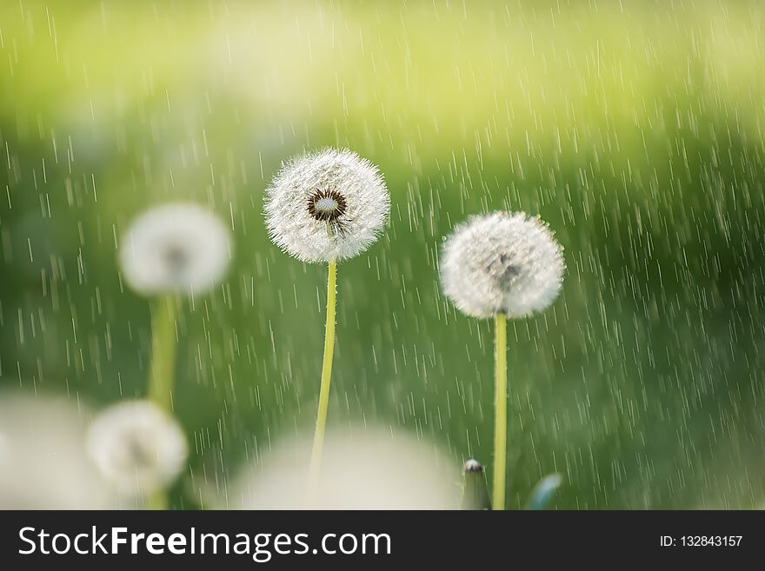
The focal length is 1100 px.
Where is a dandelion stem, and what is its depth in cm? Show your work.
Position in the image: (325, 377)
Edges: (309, 499), (335, 261)
Span in the image = sqrt((335 - 309)^2 + (499 - 261)^2) = 239 px
Physical span: about 8.5 cm
Distance from the camera = focal length * physical span / span in the image = 1100 * 8.5 / 239 = 39.1 cm
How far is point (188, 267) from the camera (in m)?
0.572
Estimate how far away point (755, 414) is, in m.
0.570
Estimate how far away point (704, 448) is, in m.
0.571
